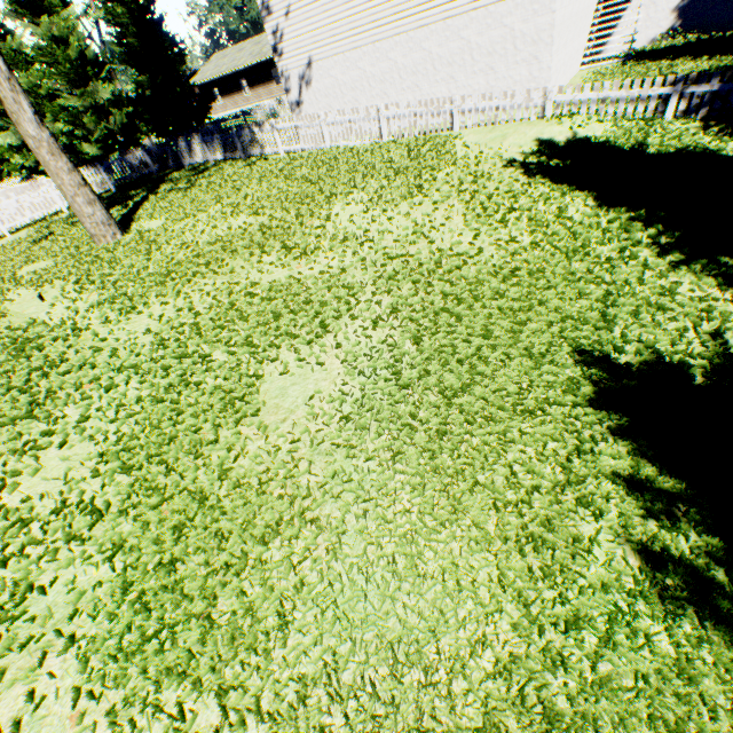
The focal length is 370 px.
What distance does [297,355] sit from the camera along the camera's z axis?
458cm

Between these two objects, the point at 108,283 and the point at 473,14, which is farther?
the point at 473,14

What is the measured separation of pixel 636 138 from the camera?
27.3 ft

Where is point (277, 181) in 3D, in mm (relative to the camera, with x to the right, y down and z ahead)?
(-2804, -5843, 11578)

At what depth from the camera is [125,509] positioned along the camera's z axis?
3432mm

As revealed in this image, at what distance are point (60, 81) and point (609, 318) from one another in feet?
114

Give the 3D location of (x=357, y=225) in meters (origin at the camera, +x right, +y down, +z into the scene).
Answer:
(-0.17, -2.81, 7.29)

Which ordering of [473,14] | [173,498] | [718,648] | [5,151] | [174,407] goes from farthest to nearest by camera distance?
1. [5,151]
2. [473,14]
3. [174,407]
4. [173,498]
5. [718,648]

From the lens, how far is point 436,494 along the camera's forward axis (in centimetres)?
311

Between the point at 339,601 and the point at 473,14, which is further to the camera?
the point at 473,14

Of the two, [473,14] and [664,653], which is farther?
[473,14]

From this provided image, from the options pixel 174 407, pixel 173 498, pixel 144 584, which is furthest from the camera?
pixel 174 407

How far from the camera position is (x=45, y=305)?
25.9ft

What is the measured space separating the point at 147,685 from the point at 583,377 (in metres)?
4.39

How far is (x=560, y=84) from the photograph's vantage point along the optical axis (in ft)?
40.0

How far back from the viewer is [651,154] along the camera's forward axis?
300 inches

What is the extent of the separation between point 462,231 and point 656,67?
447 inches

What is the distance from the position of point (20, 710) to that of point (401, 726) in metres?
2.57

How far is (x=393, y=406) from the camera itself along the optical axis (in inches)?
149

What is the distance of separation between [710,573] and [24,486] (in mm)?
6131

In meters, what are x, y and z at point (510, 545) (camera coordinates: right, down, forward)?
(1.07, 1.34, 2.73)

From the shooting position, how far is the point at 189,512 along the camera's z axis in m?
3.27

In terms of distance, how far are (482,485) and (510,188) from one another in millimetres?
6146
